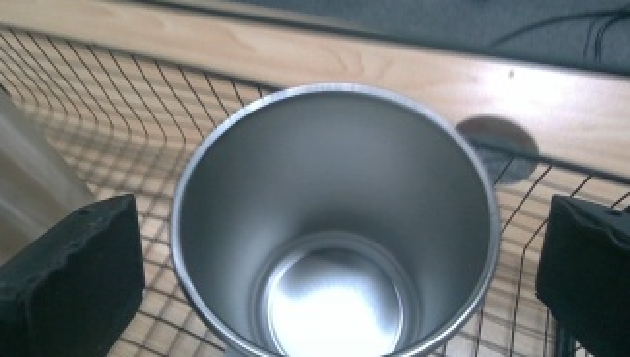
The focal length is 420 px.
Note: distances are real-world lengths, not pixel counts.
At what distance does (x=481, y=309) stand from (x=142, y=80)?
26.2cm

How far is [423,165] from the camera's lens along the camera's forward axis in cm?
13.9

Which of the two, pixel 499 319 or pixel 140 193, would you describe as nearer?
pixel 499 319

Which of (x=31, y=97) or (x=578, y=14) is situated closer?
(x=31, y=97)

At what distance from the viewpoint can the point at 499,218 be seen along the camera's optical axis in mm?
110

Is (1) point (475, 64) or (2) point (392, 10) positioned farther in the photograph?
(2) point (392, 10)

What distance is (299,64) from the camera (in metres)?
0.297

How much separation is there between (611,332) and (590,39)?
1.449 meters

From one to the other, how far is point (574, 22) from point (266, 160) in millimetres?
1464

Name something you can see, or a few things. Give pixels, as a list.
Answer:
- mug (332, 194)

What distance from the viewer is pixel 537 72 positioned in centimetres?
27.7

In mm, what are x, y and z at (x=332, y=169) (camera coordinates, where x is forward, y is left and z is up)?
(157, -6, 3)

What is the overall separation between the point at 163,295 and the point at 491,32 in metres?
1.343

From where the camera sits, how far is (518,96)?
0.880 ft

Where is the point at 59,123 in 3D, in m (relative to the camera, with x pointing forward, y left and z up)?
(0.281, 0.175, 0.038)

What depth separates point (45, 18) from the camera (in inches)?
13.95

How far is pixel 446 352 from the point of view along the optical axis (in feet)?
0.606

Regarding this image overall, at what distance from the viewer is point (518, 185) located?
0.764 feet
